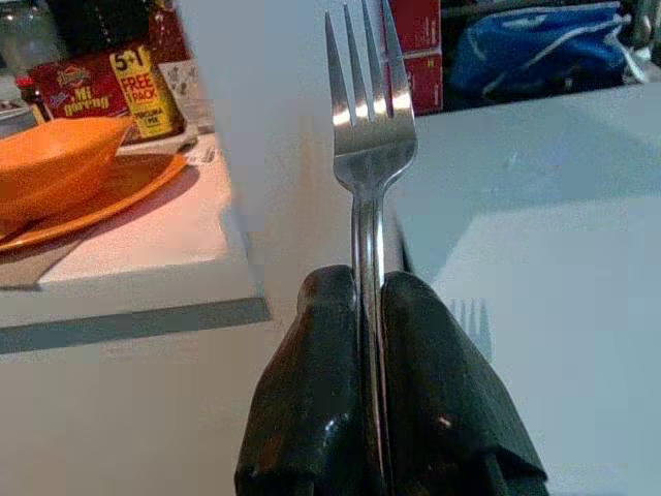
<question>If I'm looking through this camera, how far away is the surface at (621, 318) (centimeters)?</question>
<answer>Approximately 26.3 cm.</answer>
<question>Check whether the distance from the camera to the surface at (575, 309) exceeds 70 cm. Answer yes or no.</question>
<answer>No.</answer>
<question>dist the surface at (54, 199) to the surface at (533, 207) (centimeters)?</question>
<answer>Approximately 42.4 cm.</answer>
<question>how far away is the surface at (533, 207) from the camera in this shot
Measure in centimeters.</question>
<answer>Approximately 39.4 cm.</answer>
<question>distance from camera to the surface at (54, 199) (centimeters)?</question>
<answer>Approximately 35.0 cm.</answer>
